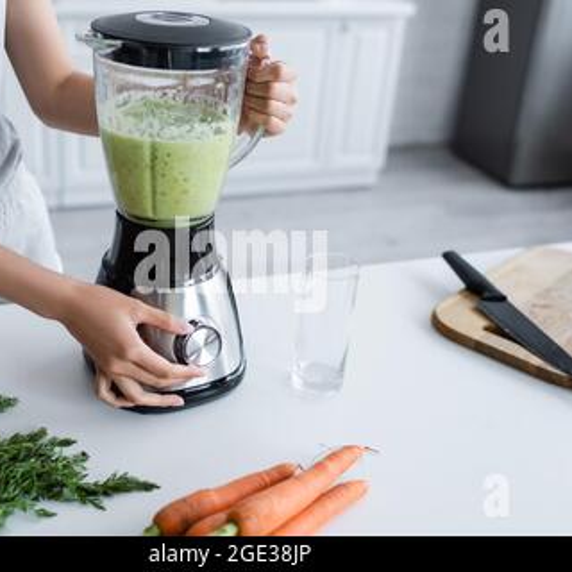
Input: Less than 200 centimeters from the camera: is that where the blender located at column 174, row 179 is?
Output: yep
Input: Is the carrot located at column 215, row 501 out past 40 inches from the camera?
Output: yep
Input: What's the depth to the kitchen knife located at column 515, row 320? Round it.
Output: Roughly 153 centimeters from the viewpoint.
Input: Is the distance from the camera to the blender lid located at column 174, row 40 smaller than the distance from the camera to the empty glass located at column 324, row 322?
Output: yep
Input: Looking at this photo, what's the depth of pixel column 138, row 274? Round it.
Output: 133 centimeters from the camera.
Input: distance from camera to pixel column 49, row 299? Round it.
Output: Around 128 centimeters.
